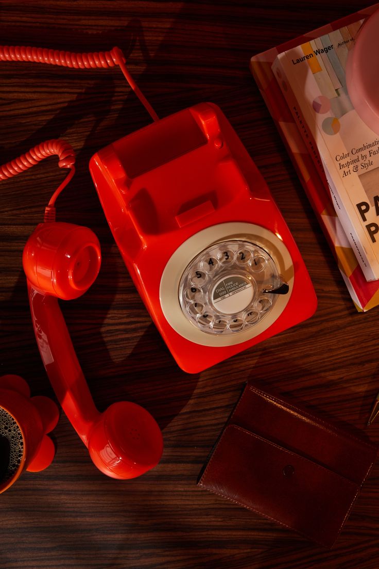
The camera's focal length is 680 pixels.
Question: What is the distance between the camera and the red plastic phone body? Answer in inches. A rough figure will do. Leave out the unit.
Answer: 20

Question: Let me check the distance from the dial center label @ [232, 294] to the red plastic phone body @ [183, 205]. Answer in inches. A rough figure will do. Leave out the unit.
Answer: 3

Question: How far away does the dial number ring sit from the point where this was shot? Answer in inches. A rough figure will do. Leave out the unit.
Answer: 21

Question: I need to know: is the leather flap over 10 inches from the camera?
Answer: Yes.

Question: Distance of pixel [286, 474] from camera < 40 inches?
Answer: Yes.

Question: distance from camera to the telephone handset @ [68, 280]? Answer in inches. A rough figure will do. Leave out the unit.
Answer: 20

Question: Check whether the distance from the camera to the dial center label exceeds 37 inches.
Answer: No.

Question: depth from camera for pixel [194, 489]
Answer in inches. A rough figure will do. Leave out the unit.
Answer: 23

